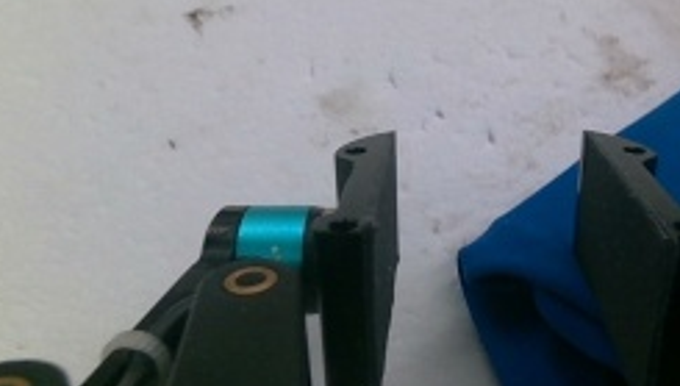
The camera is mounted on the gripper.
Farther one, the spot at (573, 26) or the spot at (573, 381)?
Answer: spot at (573, 26)
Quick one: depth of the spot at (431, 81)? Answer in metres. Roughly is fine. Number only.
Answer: 0.15
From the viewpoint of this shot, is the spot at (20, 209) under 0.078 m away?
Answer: no
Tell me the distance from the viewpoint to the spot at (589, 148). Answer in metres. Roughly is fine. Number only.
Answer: 0.10
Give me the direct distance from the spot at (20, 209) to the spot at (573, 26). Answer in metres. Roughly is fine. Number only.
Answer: 0.14
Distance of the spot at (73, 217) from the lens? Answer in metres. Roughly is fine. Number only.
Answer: 0.14
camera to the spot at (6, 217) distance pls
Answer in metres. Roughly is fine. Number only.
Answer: 0.14
